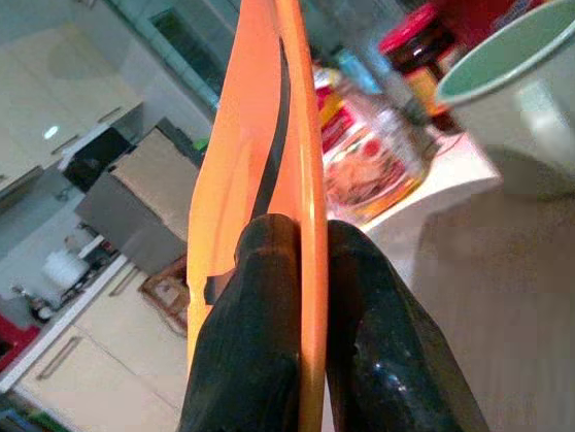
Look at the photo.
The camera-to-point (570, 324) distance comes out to 172 mm.
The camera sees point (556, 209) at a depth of 222 mm.
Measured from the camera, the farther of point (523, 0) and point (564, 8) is point (523, 0).
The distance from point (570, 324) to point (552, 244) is 49 mm.
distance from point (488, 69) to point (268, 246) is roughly 239 mm
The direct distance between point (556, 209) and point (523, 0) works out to 140 mm.
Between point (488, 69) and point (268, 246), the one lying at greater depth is point (488, 69).
